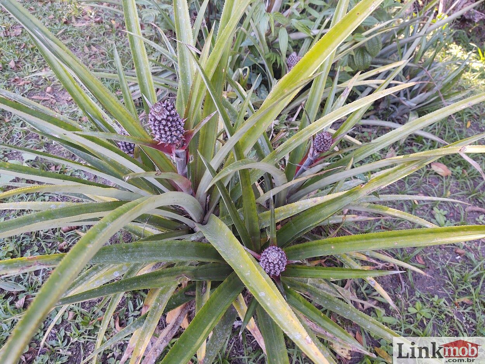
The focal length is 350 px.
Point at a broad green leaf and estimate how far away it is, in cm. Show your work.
Pixel: (154, 280)
Edge pixels: (58, 302), (230, 267)
Size in the image = √((230 - 58)² + (302 - 267)²) = 176 px
True size ≈ 36.0 cm
Distance = focal length · true size / size in the image = 350 · 36.0 / 176 = 71.6 cm
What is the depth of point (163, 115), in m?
0.567
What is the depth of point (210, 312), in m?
0.626
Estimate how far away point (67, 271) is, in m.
0.382
